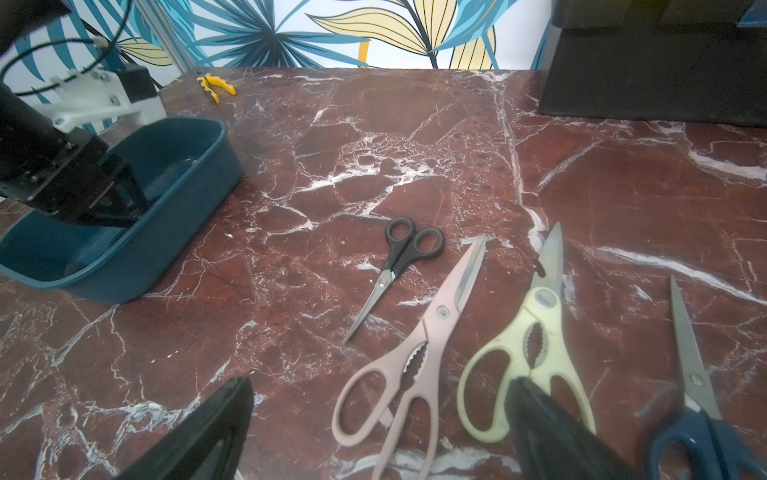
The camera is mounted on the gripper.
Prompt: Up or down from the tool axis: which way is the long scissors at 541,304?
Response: down

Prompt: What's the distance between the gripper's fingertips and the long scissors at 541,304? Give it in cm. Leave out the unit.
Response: 18.0

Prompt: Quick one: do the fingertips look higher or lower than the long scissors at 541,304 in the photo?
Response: lower

